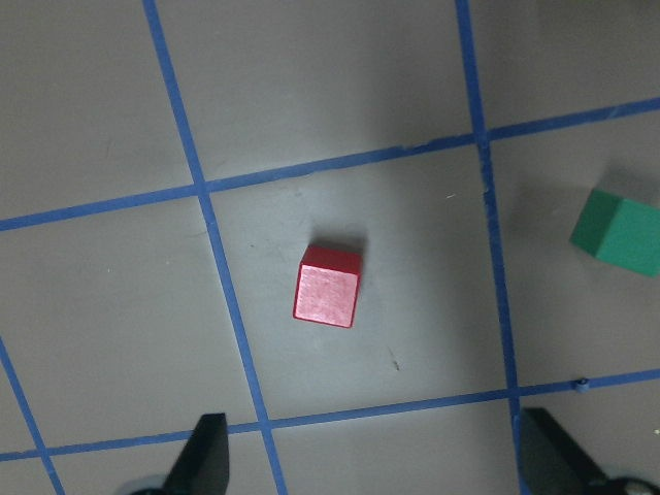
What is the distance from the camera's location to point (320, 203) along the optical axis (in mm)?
409

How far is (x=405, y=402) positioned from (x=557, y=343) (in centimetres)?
14.8

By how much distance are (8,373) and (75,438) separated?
0.09 m

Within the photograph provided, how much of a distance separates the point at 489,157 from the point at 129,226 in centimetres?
31.4

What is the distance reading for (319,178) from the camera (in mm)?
403

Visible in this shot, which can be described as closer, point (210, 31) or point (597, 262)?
point (210, 31)

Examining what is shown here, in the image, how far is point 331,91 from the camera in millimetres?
383

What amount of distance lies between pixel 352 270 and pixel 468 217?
0.365ft

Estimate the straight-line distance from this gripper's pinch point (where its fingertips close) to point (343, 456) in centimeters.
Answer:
34.9

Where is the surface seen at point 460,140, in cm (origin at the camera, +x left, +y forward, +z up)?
(-10.3, 38.7, 8.8)

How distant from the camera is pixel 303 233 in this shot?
0.42 metres

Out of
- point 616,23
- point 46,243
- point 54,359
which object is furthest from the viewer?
point 54,359

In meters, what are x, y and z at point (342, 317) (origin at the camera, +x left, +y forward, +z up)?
(-0.008, 0.381, -0.054)

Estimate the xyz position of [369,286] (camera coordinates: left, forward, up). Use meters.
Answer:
(-0.033, 0.426, -0.033)

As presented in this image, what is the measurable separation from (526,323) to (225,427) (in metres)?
0.35

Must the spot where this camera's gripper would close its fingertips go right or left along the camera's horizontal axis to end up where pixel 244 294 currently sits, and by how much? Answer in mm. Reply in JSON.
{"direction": "left", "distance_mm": 92}

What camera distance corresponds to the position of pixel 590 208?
15.12 inches

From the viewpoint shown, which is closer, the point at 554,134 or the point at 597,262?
the point at 554,134

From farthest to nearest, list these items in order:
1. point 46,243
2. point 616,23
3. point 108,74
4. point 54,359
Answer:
point 54,359 > point 46,243 > point 108,74 > point 616,23

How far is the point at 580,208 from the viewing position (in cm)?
39.6

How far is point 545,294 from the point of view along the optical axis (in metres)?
0.42

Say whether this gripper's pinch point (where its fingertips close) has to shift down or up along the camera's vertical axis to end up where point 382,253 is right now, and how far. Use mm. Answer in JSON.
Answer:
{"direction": "up", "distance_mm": 54}

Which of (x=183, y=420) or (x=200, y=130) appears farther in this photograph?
(x=183, y=420)

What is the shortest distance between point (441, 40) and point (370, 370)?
0.29 meters

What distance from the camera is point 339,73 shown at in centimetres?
37.9

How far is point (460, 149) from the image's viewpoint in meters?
0.39

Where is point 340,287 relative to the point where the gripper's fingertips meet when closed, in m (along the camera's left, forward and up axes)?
(0.006, 0.215, 0.028)
